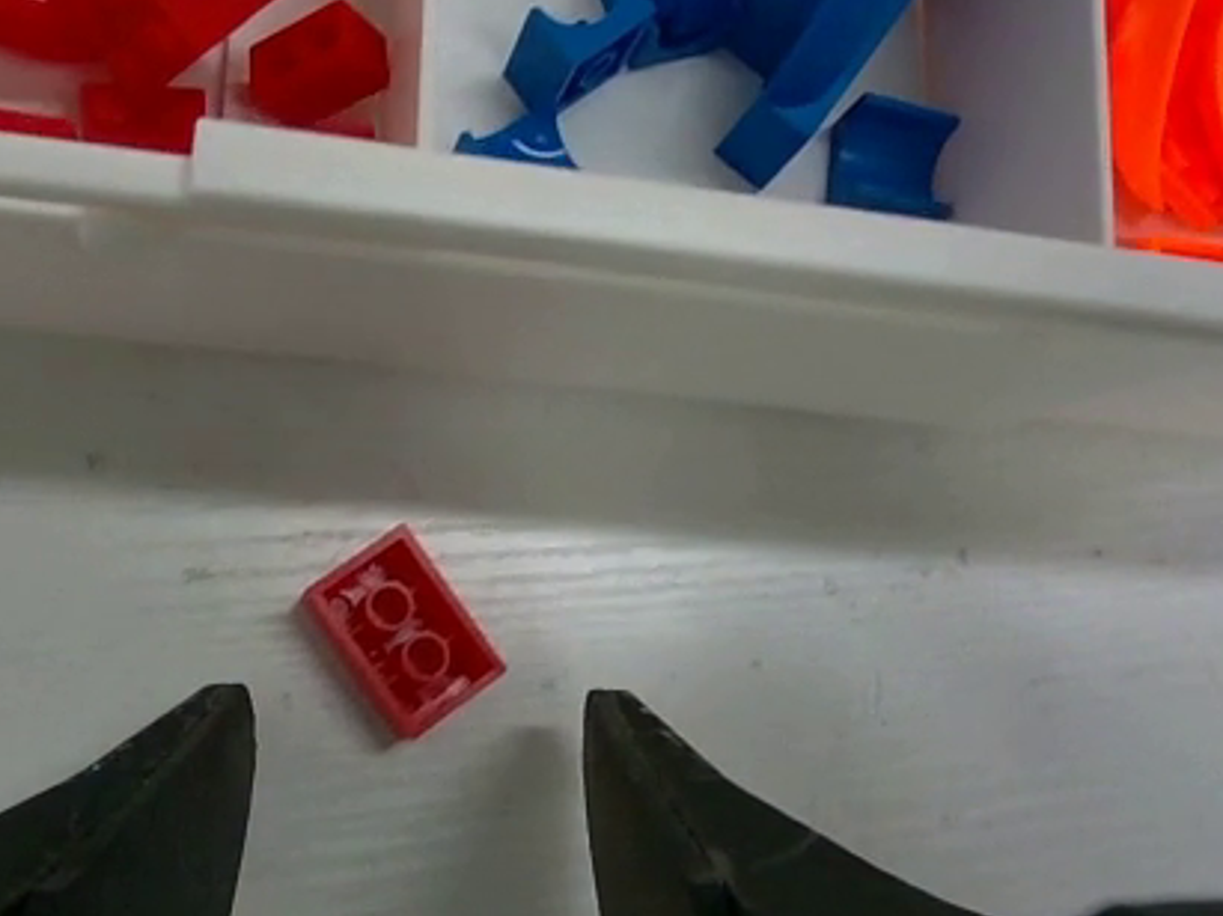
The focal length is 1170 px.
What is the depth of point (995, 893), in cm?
17.5
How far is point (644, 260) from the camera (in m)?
0.11
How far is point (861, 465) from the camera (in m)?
0.18
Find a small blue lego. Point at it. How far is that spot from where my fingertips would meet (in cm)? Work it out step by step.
Where the fingertips would meet: at (431, 715), depth ≈ 14.9 cm
Small blue lego: at (882, 147), depth ≈ 17.4 cm
Forward = object depth - fingertip depth = 17.4 - 14.9 = 2.5 cm
Right of the fingertips ≈ 6.7 cm
Down from the fingertips ≈ -8.2 cm
Total distance = √(forward² + right² + down²) = √(2.5² + 6.7² + (-8.2)²) = 10.9 cm
